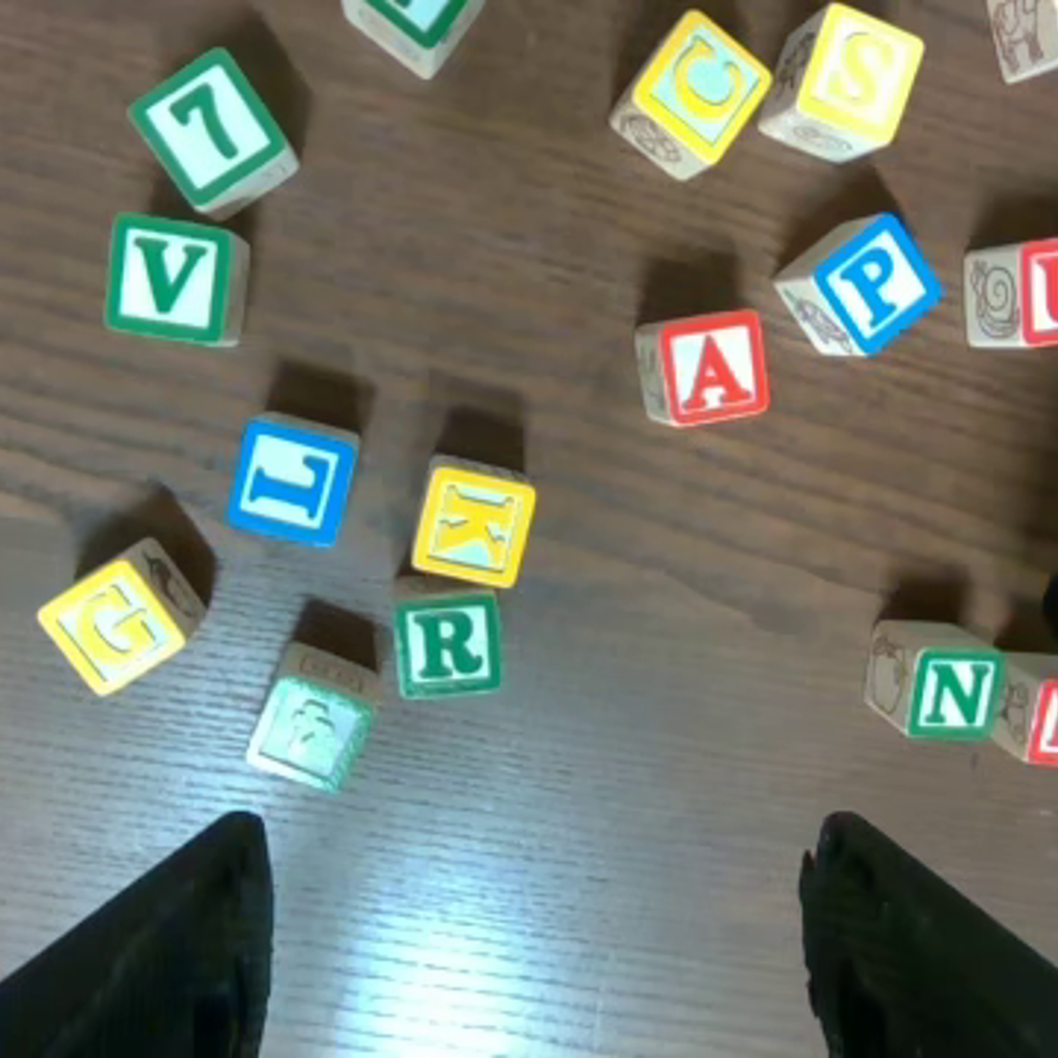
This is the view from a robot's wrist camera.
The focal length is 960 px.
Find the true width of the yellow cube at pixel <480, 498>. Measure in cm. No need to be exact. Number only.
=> 3
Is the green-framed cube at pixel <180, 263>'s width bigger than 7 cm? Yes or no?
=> No.
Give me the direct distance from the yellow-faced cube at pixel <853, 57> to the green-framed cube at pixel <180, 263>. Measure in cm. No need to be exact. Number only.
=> 19
